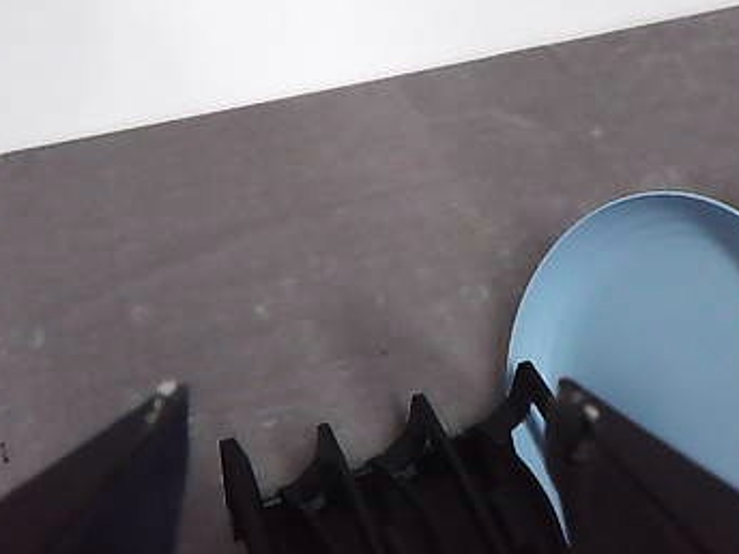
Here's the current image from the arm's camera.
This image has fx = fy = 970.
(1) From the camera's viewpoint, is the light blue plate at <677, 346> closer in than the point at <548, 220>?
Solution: yes
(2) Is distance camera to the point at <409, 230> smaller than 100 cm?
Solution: yes
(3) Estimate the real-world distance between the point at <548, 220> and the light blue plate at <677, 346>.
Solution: approximately 24.1 cm
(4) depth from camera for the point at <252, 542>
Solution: approximately 49.2 cm
